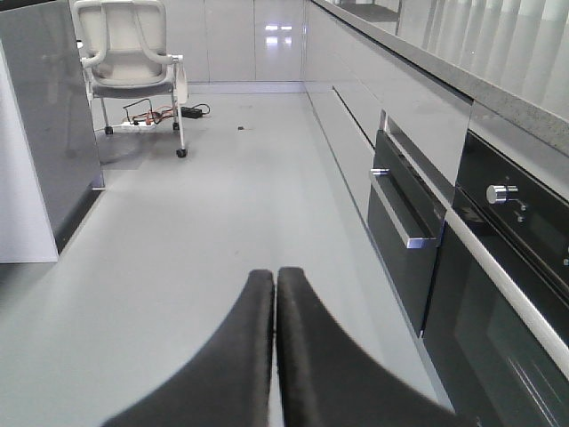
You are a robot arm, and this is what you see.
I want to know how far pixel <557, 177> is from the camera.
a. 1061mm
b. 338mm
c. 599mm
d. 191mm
c.
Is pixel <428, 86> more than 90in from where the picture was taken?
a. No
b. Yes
a.
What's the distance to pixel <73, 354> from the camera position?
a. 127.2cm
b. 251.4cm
a.
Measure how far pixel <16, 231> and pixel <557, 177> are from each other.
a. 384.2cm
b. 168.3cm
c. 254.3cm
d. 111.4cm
b.
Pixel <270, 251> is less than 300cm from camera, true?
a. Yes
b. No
a.
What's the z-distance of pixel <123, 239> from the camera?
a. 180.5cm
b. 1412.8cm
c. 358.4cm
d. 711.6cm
a.
